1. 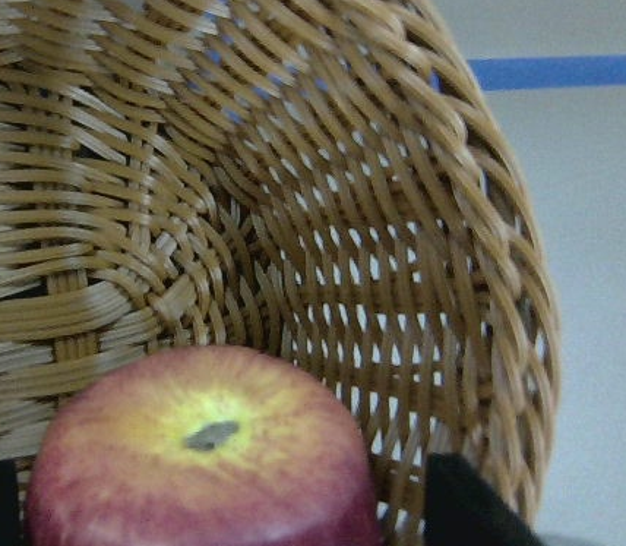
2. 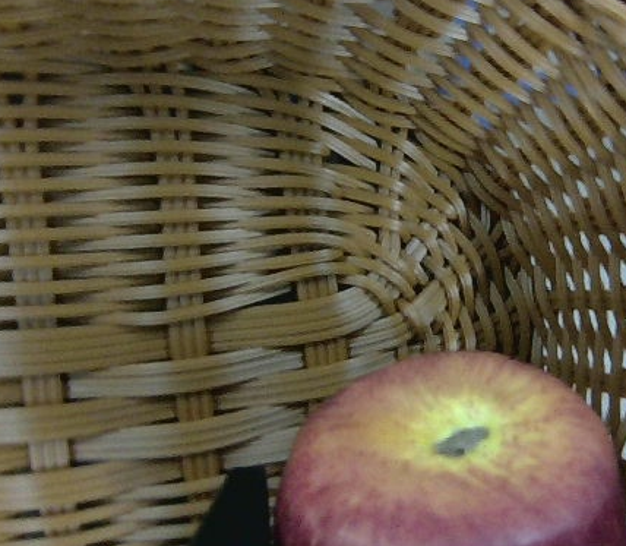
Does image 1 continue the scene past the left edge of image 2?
no
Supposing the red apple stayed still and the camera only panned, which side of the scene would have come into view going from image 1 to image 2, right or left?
left
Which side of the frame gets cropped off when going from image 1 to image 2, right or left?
right
